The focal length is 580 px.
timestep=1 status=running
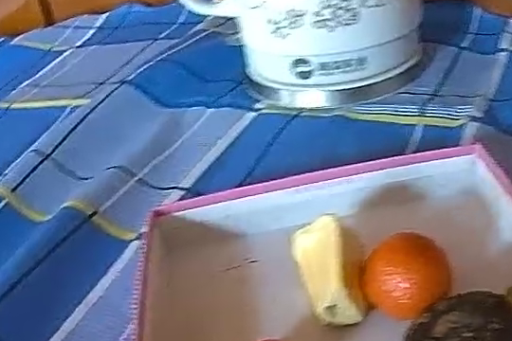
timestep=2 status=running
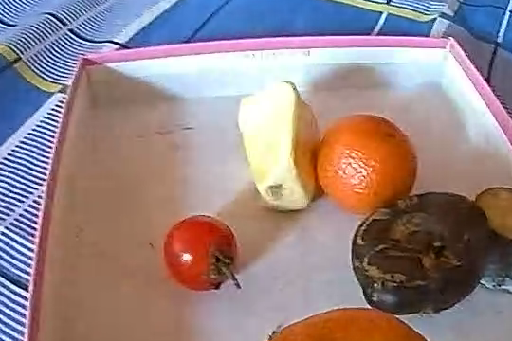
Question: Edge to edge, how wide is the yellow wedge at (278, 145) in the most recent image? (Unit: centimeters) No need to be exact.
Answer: 3 cm.

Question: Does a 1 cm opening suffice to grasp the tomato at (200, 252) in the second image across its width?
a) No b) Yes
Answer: a

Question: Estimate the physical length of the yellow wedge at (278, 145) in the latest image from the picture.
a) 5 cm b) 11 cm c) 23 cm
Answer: a

